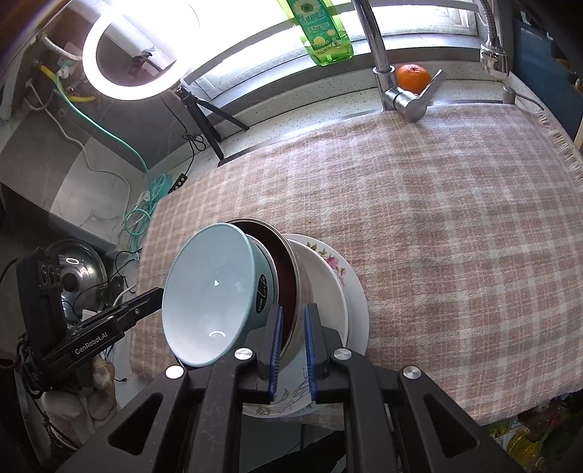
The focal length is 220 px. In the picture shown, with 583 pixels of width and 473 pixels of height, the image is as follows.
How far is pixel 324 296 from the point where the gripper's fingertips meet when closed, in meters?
0.06

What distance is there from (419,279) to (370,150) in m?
0.19

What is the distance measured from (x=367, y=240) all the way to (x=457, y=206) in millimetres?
117

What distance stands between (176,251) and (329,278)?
1.080 ft

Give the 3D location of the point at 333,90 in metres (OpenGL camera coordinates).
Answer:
(0.089, 0.357, -0.395)

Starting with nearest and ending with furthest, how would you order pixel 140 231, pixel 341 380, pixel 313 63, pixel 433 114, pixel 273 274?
pixel 341 380 → pixel 273 274 → pixel 433 114 → pixel 313 63 → pixel 140 231

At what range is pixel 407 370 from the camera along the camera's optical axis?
0.211 feet

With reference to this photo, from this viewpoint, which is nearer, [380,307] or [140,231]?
[380,307]

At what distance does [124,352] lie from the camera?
440mm

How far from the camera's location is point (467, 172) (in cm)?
20.4

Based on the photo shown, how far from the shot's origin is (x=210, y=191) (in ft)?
1.35

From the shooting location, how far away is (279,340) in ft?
0.30

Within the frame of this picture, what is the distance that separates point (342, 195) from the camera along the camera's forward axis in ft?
0.89

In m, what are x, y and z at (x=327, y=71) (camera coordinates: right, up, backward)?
(0.073, 0.387, -0.361)

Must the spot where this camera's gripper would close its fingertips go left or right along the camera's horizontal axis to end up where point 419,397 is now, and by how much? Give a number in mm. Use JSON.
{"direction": "right", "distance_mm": 39}

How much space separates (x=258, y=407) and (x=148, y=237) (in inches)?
18.54

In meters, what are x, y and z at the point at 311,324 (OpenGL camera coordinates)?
(0.008, -0.032, -0.099)

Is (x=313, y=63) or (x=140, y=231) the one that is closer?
(x=313, y=63)

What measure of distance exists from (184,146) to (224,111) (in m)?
0.18

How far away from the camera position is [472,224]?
18.8 centimetres

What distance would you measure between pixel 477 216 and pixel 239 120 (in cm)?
53.8

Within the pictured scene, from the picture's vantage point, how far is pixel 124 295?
0.52m

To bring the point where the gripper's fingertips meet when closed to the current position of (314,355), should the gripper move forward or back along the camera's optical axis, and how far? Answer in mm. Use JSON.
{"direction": "back", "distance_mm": 51}

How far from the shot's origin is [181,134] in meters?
0.53

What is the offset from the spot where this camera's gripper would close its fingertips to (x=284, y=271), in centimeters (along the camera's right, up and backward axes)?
(-0.7, 2.4, -2.1)

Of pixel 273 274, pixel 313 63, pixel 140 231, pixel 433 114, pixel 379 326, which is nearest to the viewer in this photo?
pixel 273 274
